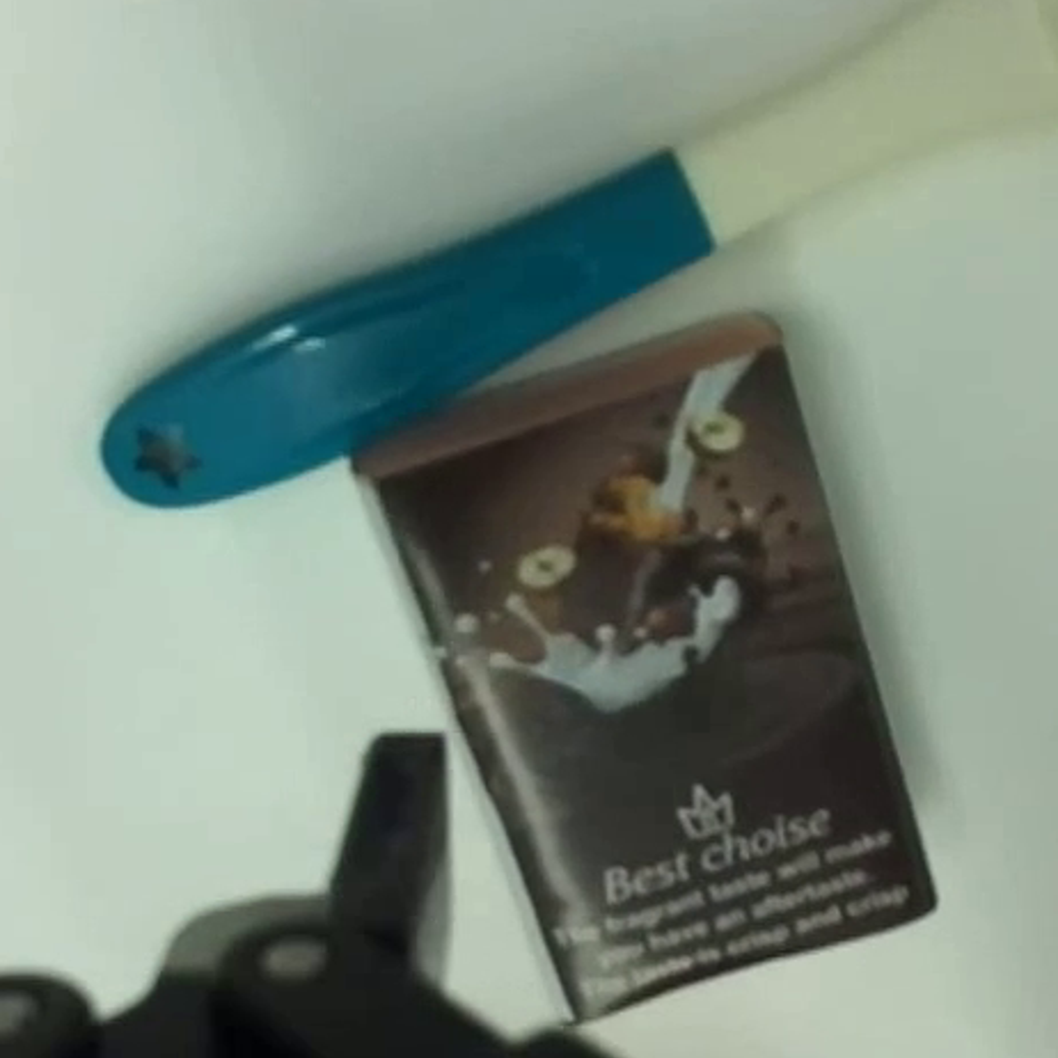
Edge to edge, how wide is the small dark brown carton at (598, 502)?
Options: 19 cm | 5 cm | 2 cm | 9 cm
5 cm
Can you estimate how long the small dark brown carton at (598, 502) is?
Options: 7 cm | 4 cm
7 cm
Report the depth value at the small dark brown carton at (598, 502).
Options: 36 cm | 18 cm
18 cm
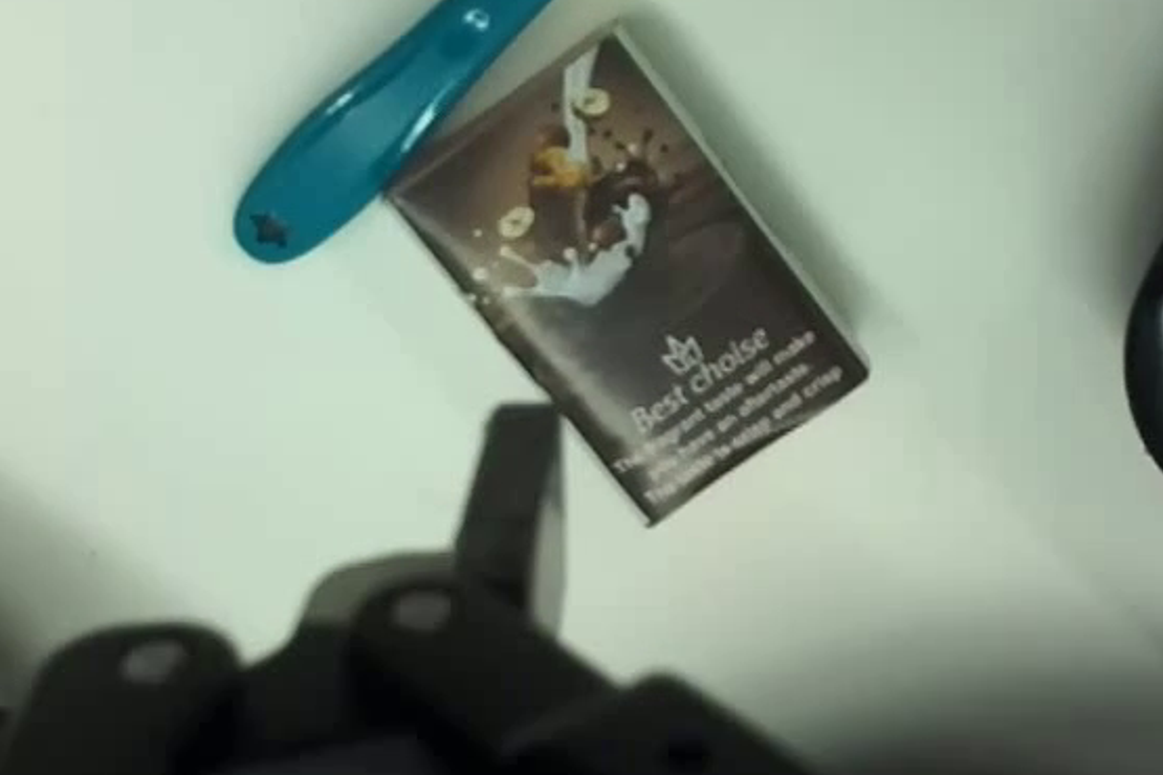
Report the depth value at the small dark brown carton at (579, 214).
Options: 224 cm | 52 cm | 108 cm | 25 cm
25 cm
